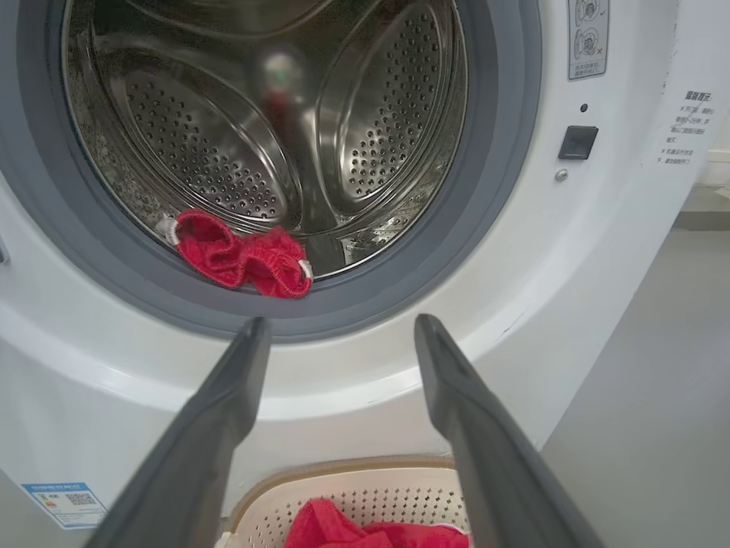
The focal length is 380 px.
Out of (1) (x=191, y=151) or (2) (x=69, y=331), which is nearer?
(2) (x=69, y=331)

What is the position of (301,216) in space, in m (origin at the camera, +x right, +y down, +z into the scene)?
(-0.104, -0.095, 0.604)

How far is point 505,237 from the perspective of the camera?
29.3 cm

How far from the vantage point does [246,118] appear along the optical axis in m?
0.542

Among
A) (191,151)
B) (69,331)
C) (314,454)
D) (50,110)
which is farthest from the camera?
(191,151)

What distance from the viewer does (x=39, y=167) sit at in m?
0.204

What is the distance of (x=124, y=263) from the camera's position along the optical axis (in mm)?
255

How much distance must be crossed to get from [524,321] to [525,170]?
0.130 metres

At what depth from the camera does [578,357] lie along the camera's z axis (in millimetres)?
367

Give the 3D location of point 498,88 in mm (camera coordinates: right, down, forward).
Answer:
(82, -114, 227)

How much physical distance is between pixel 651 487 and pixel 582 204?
1.681ft

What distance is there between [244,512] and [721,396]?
2.728 ft

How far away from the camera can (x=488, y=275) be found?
0.312 m

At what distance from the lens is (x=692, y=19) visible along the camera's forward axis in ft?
0.664

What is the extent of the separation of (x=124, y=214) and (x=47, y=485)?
0.324 meters

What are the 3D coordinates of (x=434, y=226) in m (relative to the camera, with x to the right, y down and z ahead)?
(0.056, -0.038, 0.303)

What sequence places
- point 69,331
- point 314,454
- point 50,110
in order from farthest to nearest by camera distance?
point 314,454 → point 69,331 → point 50,110

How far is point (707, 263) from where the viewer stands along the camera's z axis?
104.2 centimetres

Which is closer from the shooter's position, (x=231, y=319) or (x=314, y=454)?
(x=231, y=319)

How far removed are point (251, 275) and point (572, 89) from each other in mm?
290

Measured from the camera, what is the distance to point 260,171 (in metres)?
0.574

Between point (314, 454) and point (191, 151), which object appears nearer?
point (314, 454)

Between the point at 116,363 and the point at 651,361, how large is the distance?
35.34 inches
